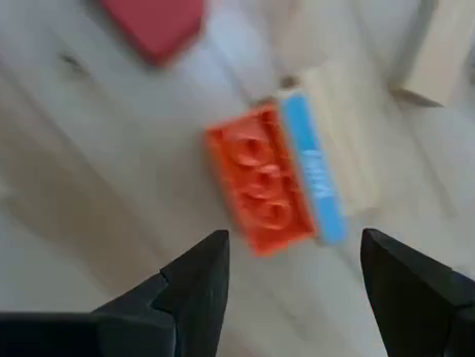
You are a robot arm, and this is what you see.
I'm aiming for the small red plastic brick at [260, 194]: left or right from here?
Left.
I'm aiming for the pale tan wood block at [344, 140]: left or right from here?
Right.
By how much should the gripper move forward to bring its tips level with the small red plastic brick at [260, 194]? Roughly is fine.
5 centimetres.
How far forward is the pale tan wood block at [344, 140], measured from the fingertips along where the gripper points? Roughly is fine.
8 centimetres.
